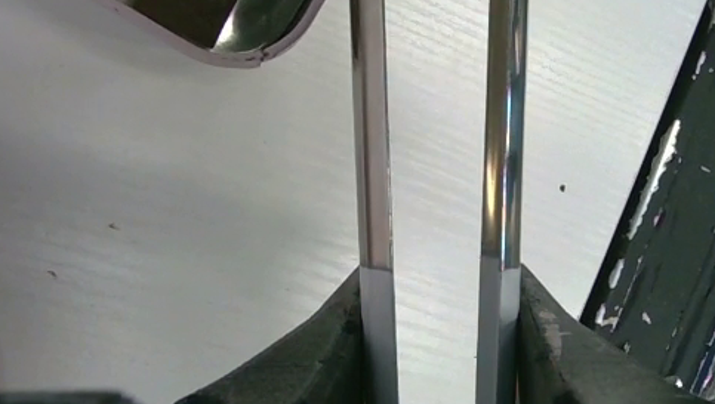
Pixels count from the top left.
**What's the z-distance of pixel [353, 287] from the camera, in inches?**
4.9 inches

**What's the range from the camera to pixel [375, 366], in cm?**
10.3 centimeters

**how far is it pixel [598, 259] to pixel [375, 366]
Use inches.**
6.0 inches

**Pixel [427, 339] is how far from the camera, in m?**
0.222 meters

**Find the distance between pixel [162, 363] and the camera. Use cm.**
20.5 centimeters

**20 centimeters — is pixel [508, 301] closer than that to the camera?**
Yes

